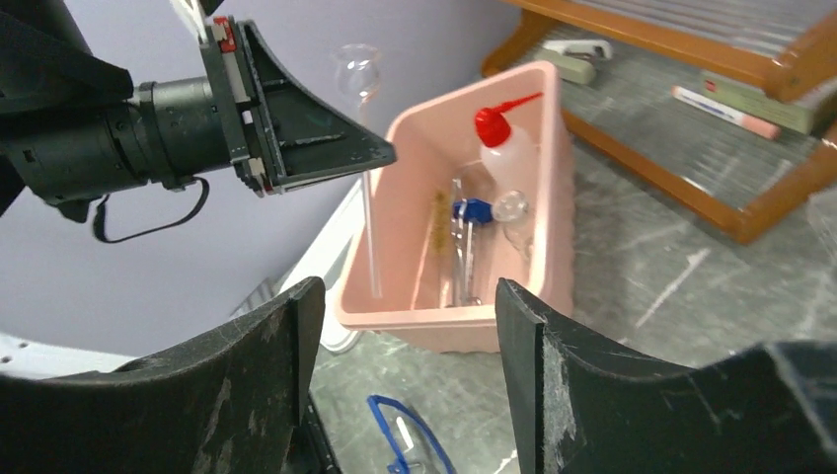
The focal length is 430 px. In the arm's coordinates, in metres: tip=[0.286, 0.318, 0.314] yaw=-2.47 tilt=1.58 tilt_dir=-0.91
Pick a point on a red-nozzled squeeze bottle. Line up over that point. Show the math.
Red-nozzled squeeze bottle: pixel (504, 149)
Going straight down, the gripper lands at: (614, 469)
Error right in the image ≈ -0.006 m
Error up in the image ≈ 0.285 m
Image right, in the arm's axes = (cos(yaw), sin(yaw)) = (cos(-2.47), sin(-2.47)) = (-0.783, -0.622)
Image up, in the arm's axes = (-sin(yaw), cos(yaw)) = (0.622, -0.783)
Move = error right × image right + error up × image up = -0.006 × (-0.783, -0.622) + 0.285 × (0.622, -0.783) = (0.182, -0.219) m
Goal = tip + move = (0.286, 0.318) + (0.182, -0.219) = (0.468, 0.099) m
Distance to move = √(0.182² + (-0.219)²) = 0.285 m
Lined up already (within 0.02 m)? 0.285 ≥ 0.02, so no
